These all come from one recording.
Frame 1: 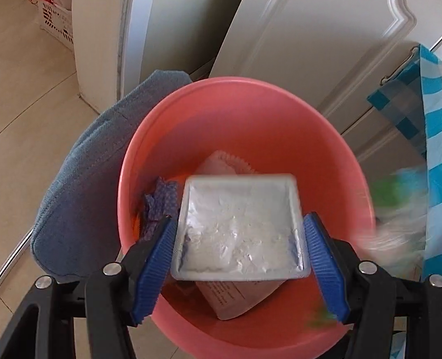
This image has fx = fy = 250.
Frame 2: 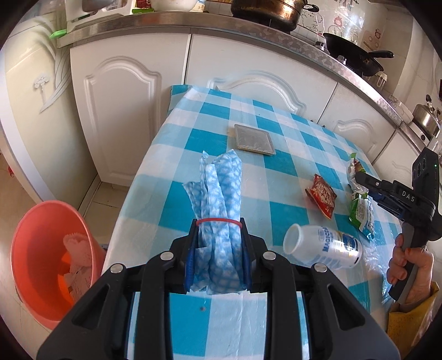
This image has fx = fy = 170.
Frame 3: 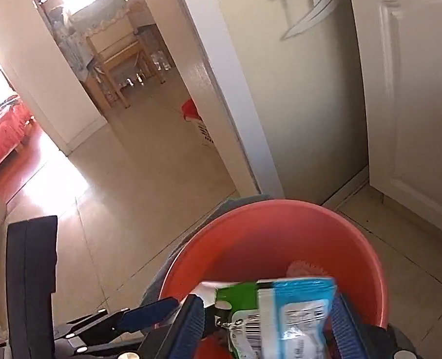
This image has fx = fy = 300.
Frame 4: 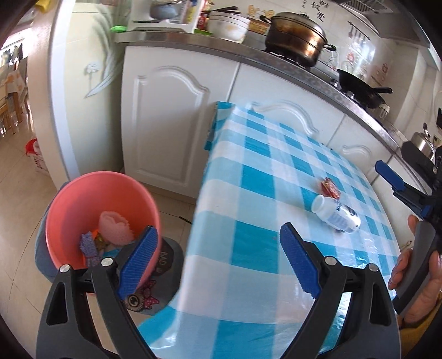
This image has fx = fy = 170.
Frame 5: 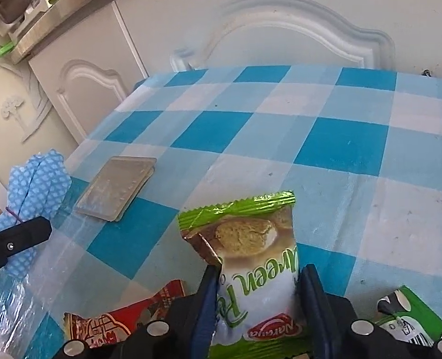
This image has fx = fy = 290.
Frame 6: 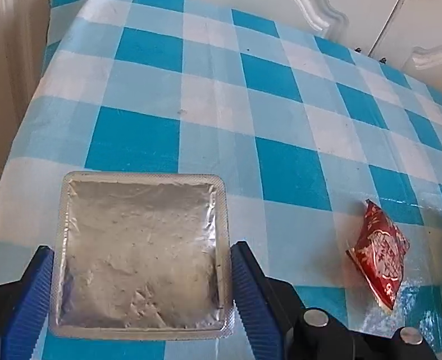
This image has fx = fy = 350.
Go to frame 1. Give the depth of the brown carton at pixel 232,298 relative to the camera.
0.232 metres
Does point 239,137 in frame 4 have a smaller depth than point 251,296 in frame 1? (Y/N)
N
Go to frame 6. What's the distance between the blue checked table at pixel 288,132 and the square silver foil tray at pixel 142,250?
0.185 metres
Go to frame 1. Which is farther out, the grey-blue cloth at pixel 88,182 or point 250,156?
point 250,156
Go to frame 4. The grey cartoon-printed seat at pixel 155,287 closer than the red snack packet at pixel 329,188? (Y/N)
N
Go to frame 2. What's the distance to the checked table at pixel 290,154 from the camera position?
0.270 metres
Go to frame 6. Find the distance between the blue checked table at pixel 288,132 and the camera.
0.271 metres
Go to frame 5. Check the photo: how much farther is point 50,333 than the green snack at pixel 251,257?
0.041 metres
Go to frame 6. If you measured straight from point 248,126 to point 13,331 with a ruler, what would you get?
0.219 metres
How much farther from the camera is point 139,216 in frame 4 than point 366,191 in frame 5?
0.176 metres
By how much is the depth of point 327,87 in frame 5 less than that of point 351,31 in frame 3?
0.348 metres
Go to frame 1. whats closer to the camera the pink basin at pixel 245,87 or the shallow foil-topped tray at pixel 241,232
the shallow foil-topped tray
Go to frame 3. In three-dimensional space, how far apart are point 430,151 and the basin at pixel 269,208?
0.427 metres
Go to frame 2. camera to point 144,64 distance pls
0.332 metres
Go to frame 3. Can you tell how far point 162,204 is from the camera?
1.252 metres
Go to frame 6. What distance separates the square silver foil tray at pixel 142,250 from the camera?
0.118 metres
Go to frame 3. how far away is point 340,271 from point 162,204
1.025 metres
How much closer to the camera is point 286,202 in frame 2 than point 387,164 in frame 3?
0.457 metres
